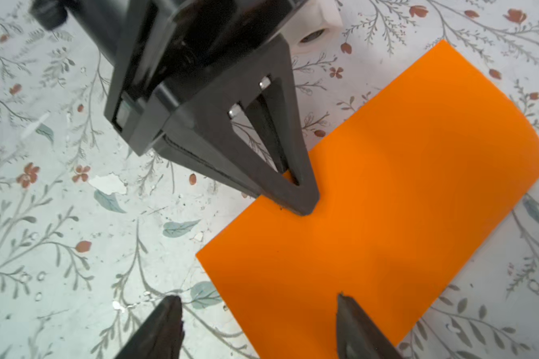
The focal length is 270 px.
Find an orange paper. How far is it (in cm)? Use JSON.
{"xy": [426, 168], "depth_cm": 15.1}
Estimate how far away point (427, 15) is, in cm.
23.6
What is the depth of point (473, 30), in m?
0.224
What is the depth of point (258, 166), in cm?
11.5
